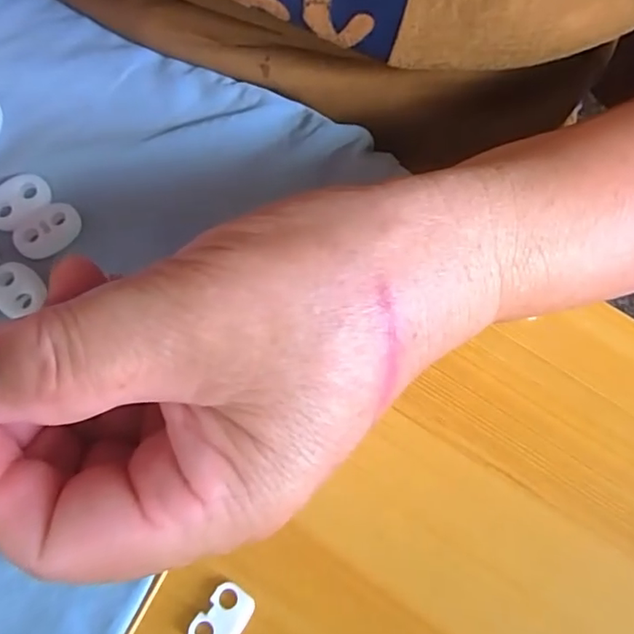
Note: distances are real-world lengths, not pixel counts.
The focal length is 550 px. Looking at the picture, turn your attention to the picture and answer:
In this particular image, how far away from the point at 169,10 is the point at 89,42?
0.037 meters

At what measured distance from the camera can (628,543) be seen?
16.3 cm

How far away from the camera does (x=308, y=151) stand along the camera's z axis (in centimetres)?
19.8

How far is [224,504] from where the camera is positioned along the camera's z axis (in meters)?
0.105

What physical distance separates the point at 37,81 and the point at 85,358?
0.158m

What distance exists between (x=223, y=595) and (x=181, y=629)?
0.014 m

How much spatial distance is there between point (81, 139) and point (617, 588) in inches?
9.02

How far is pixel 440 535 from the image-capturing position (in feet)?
0.532

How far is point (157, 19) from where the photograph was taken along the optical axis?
208 mm

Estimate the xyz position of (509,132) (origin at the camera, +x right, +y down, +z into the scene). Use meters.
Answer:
(0.090, -0.086, 0.258)

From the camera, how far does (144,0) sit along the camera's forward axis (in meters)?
0.207

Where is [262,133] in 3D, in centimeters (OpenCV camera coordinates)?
(-2.0, -6.7, 20.2)

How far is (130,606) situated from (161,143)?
5.86 inches

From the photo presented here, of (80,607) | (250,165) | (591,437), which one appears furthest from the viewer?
(250,165)

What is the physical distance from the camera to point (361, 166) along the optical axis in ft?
0.647

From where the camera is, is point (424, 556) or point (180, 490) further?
point (424, 556)

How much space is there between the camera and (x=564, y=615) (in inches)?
6.17

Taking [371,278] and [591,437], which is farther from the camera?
[591,437]

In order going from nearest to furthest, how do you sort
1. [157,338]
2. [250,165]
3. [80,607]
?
[157,338] < [80,607] < [250,165]

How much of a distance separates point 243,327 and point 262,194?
10.4 cm

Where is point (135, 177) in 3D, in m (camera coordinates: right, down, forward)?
(-0.064, -0.049, 0.194)

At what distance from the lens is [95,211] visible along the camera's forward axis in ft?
0.626
